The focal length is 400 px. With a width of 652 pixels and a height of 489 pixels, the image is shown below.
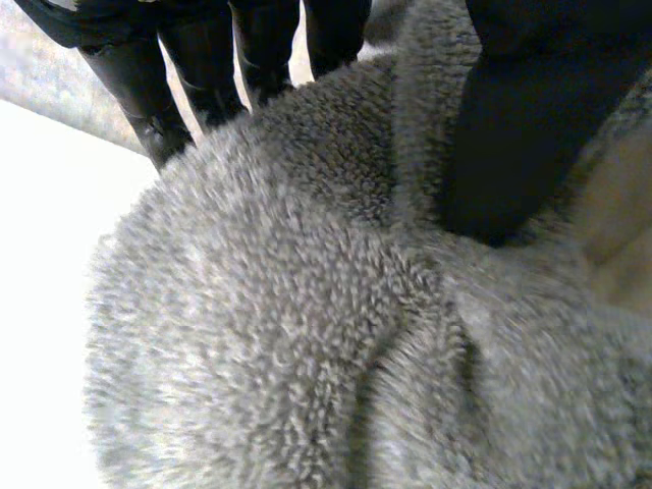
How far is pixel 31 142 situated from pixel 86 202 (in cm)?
9.3

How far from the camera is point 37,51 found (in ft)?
1.421

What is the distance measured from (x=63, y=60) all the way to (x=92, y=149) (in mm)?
99

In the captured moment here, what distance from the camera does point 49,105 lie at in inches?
18.01

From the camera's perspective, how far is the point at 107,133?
479mm

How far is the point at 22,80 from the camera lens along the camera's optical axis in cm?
44.4

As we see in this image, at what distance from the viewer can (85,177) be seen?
0.418 meters

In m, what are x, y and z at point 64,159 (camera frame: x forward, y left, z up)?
(0.421, 0.278, 0.094)

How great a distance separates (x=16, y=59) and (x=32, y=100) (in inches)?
1.65

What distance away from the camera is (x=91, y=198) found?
0.411m

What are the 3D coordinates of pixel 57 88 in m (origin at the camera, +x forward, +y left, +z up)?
(0.451, 0.306, 0.182)

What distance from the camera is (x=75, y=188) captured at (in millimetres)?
411

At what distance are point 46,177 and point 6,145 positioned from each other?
5.1 centimetres

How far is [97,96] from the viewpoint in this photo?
1.505 ft

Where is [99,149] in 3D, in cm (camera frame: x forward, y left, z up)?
(45.9, 26.3, 11.4)

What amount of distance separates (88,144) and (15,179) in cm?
9.0

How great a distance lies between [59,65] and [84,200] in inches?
6.46

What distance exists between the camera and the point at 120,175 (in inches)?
17.37
